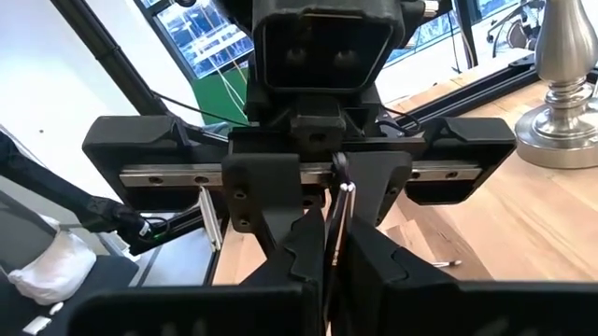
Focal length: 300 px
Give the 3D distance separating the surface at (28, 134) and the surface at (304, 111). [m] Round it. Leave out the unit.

3.08

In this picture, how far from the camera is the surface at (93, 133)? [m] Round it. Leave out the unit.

0.12

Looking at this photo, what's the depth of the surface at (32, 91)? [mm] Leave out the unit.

2423

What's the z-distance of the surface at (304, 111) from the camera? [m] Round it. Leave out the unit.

0.13

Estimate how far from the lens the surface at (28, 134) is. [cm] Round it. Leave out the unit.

233

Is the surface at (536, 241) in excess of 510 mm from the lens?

No.

